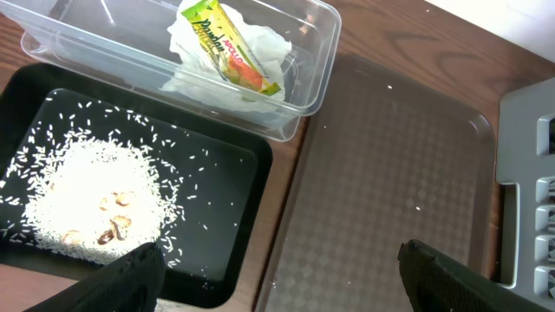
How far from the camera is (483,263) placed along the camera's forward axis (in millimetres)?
402

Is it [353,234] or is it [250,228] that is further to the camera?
[353,234]

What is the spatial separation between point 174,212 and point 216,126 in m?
0.110

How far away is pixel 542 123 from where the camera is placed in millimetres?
408

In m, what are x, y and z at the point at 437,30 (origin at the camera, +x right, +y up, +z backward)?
(0.270, 0.215, -0.478)

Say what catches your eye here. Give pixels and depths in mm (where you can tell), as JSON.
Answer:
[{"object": "wrapper", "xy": [227, 48], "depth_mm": 332}, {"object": "clear tub", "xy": [323, 52]}, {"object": "black tray", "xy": [217, 181], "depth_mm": 338}]

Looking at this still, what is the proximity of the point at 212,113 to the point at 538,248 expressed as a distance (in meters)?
0.457

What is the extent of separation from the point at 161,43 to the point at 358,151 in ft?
0.970

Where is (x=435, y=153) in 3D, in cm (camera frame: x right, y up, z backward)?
(23.7, 0.4, -42.5)

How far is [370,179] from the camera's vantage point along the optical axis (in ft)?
1.278

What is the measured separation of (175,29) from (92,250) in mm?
258

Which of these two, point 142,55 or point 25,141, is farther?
point 25,141

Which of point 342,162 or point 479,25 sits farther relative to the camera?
point 479,25

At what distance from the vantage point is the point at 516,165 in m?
0.421

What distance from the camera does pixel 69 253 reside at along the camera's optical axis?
0.287 metres

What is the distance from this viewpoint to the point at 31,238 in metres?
0.282

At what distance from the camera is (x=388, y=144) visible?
40.8 centimetres

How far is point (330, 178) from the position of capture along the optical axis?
14.77 inches
